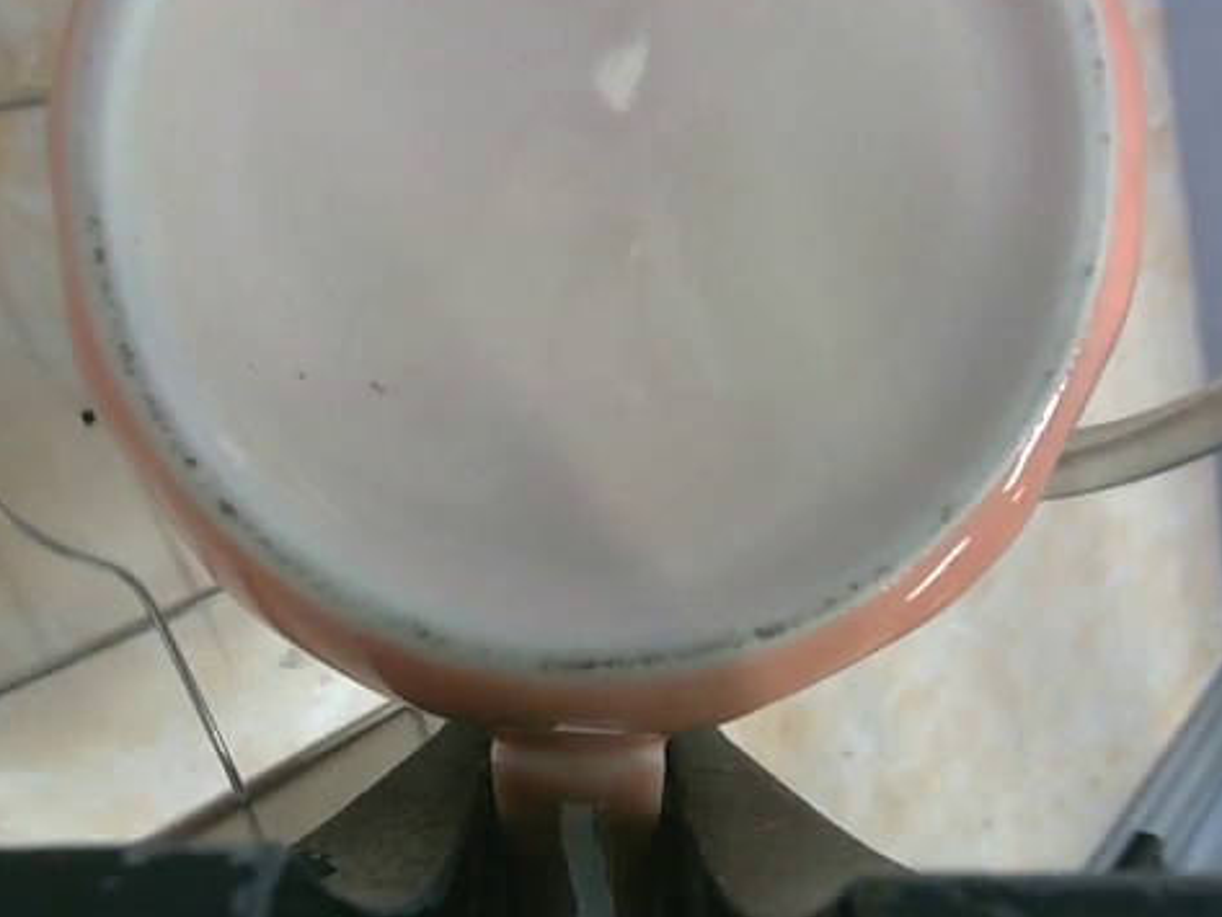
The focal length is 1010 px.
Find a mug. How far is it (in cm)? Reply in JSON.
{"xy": [600, 319], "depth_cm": 7.1}
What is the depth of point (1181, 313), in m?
0.530
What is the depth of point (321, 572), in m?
0.068
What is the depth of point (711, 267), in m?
0.071
